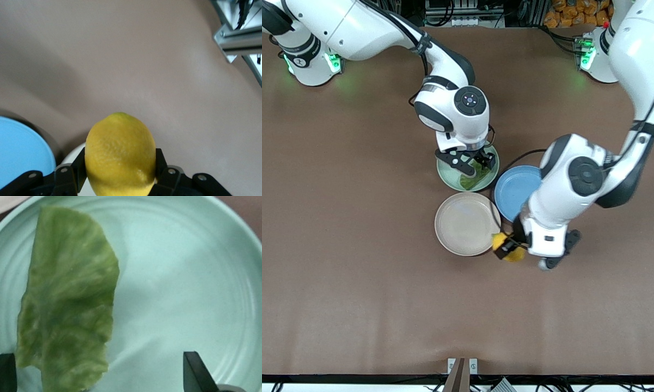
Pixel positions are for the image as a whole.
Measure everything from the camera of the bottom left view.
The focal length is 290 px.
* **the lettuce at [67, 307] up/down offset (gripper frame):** up by 2.5 centimeters
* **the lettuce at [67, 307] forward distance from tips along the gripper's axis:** 1.3 centimeters
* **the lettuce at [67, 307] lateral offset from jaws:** left by 2.0 centimeters
